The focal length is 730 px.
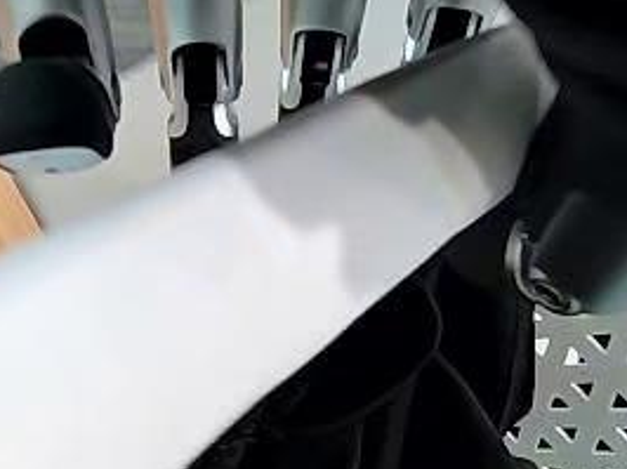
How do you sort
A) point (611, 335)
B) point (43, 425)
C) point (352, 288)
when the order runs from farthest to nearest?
point (611, 335) → point (352, 288) → point (43, 425)

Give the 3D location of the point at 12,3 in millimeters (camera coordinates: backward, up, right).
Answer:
(-115, 36, -47)

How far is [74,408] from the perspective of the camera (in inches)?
2.78

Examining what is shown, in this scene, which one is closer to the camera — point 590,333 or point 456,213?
point 456,213

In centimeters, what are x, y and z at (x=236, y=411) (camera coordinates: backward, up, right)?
(-8.0, -2.0, -0.8)

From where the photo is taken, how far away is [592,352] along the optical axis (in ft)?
0.765

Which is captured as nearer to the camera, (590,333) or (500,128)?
(500,128)

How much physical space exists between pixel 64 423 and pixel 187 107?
103mm

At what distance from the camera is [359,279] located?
0.091m

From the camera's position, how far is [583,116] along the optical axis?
8.5 cm

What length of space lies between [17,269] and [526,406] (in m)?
0.209

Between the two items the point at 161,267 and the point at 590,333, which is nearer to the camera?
the point at 161,267

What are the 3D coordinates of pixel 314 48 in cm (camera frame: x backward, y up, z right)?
(-14.8, 3.7, 0.0)

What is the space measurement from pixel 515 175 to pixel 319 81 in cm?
5.9

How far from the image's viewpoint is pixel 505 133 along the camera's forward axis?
4.32 inches

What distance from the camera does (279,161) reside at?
8.9 centimetres

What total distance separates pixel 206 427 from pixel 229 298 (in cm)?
1.4

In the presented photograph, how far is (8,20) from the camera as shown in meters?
0.117

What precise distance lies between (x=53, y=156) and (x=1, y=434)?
0.190 feet

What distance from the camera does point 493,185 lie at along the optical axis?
4.32 inches

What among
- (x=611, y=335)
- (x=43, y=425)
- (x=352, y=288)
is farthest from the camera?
(x=611, y=335)

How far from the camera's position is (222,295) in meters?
0.080
